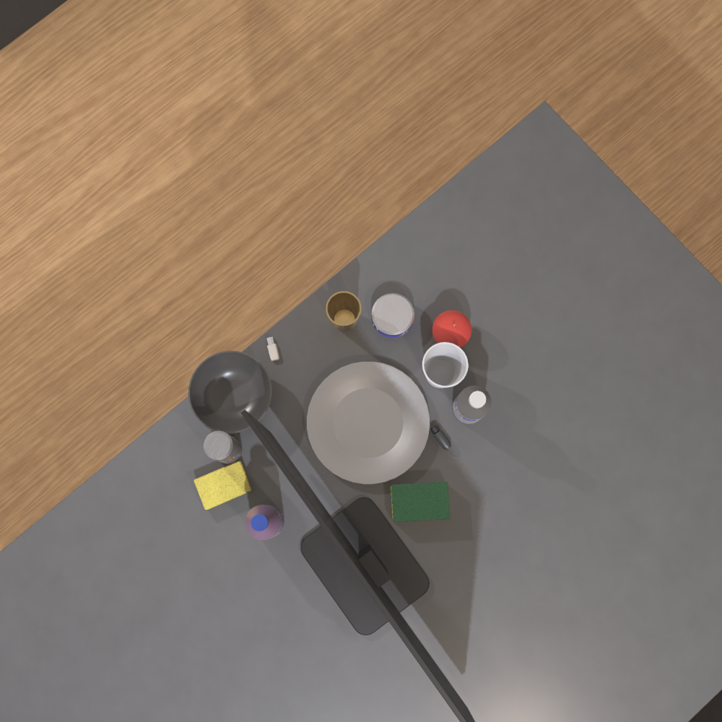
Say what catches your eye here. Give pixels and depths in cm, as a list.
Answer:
- cup [344, 310]: 172.8 cm
- plate [367, 422]: 168.9 cm

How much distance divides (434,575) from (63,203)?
178.3 cm

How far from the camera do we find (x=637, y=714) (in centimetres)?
159.9

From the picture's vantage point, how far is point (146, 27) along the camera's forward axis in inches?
111.47

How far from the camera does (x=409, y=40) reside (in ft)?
9.267

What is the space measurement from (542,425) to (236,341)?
122.7 cm

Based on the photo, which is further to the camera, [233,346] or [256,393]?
[233,346]

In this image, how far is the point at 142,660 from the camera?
5.299ft

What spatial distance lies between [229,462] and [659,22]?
85.24 inches

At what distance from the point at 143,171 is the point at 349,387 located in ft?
4.623

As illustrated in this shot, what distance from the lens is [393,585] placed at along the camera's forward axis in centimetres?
162.9

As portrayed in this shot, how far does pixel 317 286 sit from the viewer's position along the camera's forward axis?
8.791 ft

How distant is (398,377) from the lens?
5.555ft

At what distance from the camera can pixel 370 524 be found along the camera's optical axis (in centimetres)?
164.9

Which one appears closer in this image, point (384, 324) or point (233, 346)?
point (384, 324)

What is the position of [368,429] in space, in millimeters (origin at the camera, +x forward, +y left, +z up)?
(1687, -15, -134)

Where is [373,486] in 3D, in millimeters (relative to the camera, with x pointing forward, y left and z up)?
(1672, -25, -244)

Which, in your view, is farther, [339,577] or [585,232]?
[585,232]
